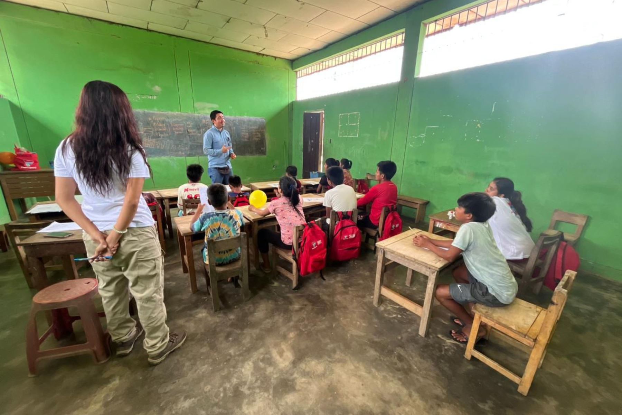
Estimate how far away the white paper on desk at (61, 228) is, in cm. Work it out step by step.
Endpoints: (37, 231), (81, 229)
True span ≈ 34.8 cm
Span in pixels = √((81 - 37)² + (231 - 229)²) = 44 px
Focal length ≈ 250 px
Depth = focal length × true span / span in pixels = 250 × 34.8 / 44 = 197.7 cm
